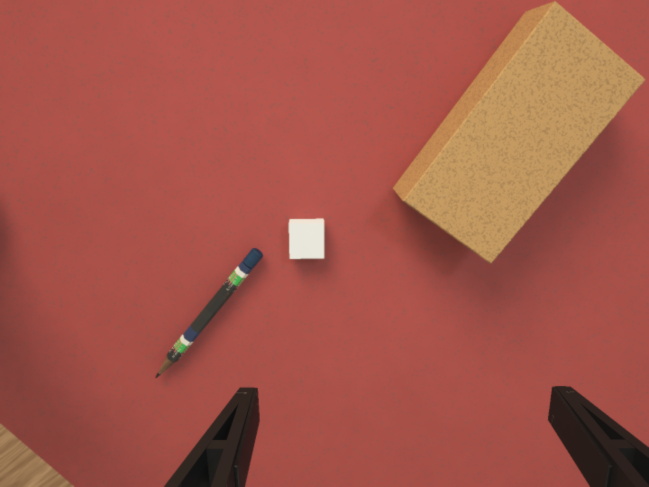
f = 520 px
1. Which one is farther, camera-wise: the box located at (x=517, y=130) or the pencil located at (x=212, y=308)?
the pencil
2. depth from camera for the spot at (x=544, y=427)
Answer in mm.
about 395 mm
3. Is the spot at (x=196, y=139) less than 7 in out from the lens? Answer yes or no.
no
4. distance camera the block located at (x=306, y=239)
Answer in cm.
about 33.5 cm
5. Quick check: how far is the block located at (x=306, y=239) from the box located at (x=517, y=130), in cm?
about 14.1 cm
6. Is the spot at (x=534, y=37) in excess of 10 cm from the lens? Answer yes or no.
yes
